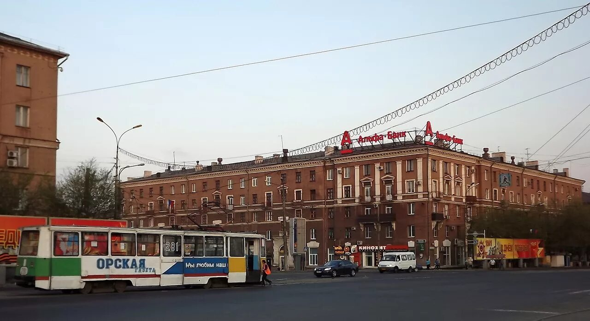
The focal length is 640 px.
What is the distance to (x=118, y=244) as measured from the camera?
93.6 feet

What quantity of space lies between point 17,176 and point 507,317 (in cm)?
3559

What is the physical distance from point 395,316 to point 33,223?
23731 mm

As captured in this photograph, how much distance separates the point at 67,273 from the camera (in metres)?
26.5

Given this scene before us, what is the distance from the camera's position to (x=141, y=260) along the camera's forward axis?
96.1ft

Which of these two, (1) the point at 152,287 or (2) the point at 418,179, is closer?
(1) the point at 152,287

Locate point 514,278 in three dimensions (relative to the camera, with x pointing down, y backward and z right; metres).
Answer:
(7.97, -43.41, 14.77)

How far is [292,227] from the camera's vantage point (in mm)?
65625

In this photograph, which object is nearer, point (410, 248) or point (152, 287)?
point (152, 287)

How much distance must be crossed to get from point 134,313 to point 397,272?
47987 mm

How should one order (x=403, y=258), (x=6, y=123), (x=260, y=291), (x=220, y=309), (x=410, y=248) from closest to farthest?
1. (x=220, y=309)
2. (x=260, y=291)
3. (x=6, y=123)
4. (x=403, y=258)
5. (x=410, y=248)

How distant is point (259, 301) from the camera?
22.7m

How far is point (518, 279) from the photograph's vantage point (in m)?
42.5

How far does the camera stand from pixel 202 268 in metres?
32.1

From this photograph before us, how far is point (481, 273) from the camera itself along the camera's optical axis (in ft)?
186

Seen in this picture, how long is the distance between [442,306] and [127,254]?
571 inches

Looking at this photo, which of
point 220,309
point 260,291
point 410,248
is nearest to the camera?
point 220,309

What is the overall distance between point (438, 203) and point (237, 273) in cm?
4947

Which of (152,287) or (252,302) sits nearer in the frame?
(252,302)

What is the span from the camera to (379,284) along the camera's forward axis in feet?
119

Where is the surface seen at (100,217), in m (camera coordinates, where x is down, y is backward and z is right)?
(4.15, -47.00, -14.18)

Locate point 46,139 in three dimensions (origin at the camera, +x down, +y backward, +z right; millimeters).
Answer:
(-1612, -48438, -18704)

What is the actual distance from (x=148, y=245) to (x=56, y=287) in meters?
4.93
